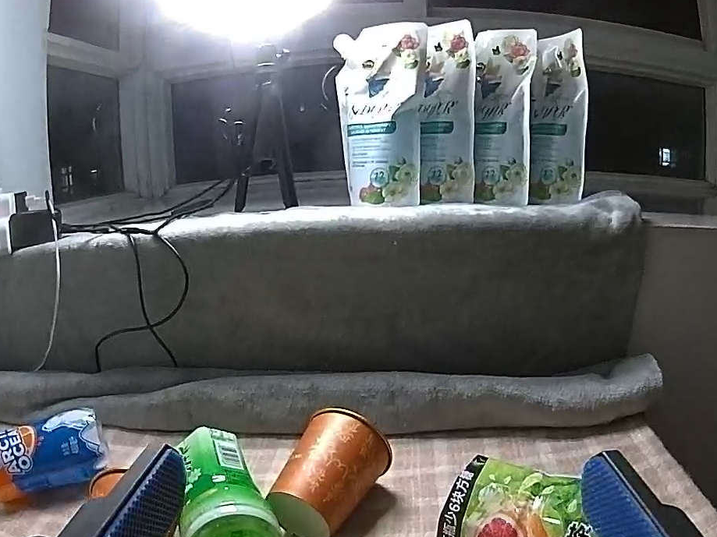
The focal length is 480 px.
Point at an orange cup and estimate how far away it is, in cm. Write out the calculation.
Pixel: (339, 457)
Opposite edges: (295, 449), (359, 502)
Span in pixels = √((359 − 295)² + (502 − 449)²) = 83 px
True span ≈ 5.9 cm
Depth = focal length × true span ÷ span in pixels = 480 × 5.9 ÷ 83 = 34.1 cm
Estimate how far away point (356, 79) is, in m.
0.525
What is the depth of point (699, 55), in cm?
100.5
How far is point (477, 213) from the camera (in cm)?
43.6
